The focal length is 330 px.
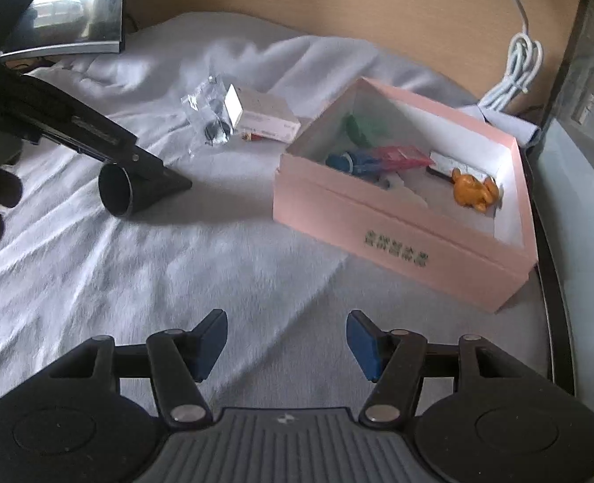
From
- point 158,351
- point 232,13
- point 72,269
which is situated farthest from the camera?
point 232,13

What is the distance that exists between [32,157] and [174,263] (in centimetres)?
26.5

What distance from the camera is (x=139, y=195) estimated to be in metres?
0.23

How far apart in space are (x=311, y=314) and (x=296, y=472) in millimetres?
171

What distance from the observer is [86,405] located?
0.05m

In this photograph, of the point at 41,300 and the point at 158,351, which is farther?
the point at 41,300

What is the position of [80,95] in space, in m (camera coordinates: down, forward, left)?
(-0.205, 0.355, 0.301)

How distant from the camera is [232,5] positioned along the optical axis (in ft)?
1.26

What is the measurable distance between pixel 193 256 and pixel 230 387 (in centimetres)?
10.2

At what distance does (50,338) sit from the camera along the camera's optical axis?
0.557 ft

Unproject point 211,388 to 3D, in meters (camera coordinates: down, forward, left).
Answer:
(0.084, 0.171, 0.048)

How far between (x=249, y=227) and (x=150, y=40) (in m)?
0.33

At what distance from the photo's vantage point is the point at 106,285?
0.20 metres

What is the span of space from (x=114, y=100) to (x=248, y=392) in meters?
0.41

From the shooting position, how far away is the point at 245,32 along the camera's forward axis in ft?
1.21

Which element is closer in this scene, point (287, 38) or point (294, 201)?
point (294, 201)

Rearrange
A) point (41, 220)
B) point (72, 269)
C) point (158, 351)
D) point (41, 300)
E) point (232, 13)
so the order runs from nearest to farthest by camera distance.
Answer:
point (158, 351) → point (41, 300) → point (72, 269) → point (41, 220) → point (232, 13)

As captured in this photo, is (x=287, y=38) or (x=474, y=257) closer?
(x=474, y=257)

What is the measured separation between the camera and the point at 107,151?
0.17 metres

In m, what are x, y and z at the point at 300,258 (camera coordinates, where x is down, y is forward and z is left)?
(0.012, 0.245, -0.002)

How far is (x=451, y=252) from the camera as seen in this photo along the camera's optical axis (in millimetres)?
208

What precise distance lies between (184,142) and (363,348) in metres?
0.29

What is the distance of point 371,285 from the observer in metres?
0.23
